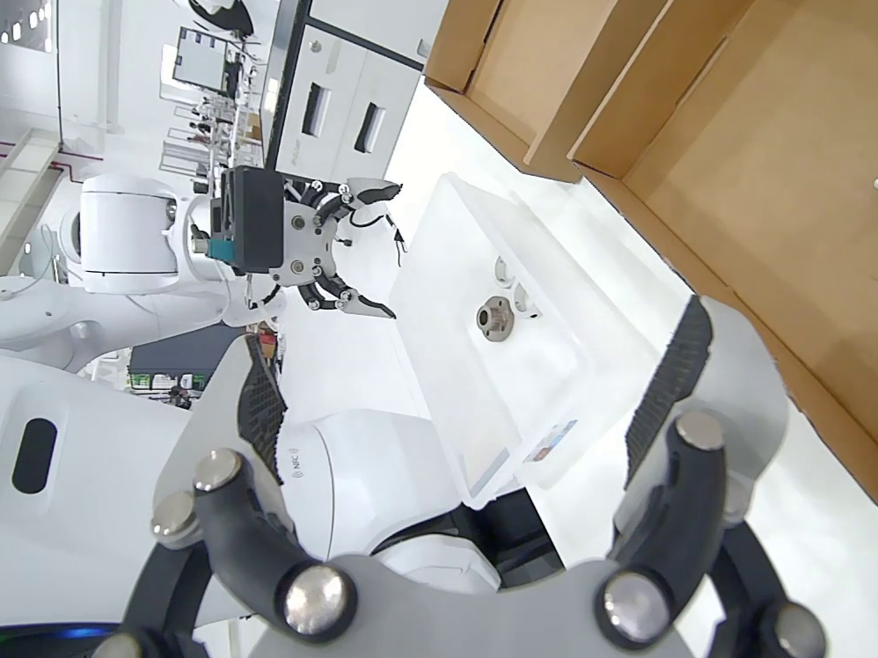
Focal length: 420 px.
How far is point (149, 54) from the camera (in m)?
4.912
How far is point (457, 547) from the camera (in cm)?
53.1
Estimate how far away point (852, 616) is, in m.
0.222
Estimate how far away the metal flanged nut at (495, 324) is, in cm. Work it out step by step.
Real span: about 5.3 cm
Opposite edges: (495, 296), (495, 341)
Span in pixels = 341 - 296 = 45 px
Distance = focal length * real span / span in pixels = 420 * 5.3 / 45 = 49.5 cm
